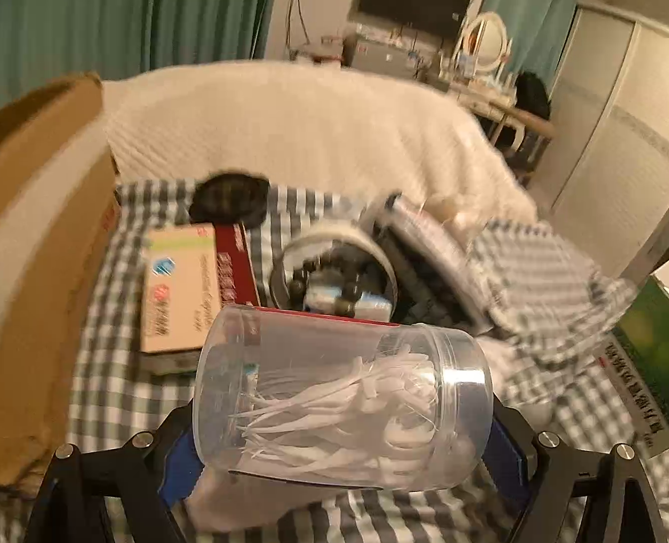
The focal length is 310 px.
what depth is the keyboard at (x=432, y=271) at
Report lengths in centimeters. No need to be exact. 18 cm.
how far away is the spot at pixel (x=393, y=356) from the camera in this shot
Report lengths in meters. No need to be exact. 0.09 m.
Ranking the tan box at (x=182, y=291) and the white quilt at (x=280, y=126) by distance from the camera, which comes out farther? The white quilt.
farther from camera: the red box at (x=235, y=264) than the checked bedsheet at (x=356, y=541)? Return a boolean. True
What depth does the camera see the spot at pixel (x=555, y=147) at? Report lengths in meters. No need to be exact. 1.83 m.
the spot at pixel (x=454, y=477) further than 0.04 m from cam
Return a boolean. True
